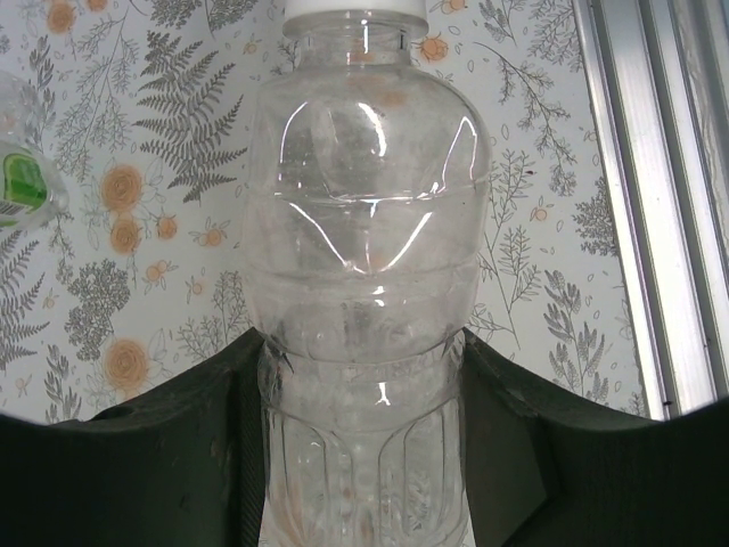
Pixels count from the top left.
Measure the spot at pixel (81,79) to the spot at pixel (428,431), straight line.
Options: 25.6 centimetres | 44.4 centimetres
44.4 centimetres
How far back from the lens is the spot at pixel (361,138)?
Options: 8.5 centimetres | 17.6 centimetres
8.5 centimetres
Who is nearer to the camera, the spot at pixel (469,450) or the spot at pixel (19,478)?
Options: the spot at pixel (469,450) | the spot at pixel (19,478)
the spot at pixel (19,478)
